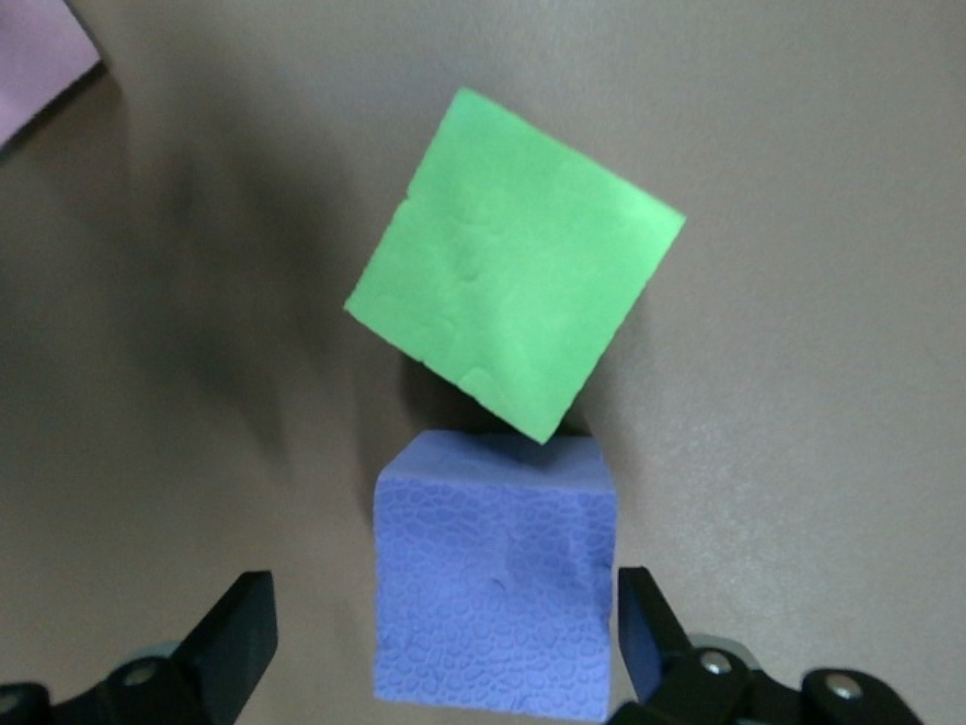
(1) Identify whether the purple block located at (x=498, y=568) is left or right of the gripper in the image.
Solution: right
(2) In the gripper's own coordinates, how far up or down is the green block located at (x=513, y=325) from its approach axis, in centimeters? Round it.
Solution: up by 7
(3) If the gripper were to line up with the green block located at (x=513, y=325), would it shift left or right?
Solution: right
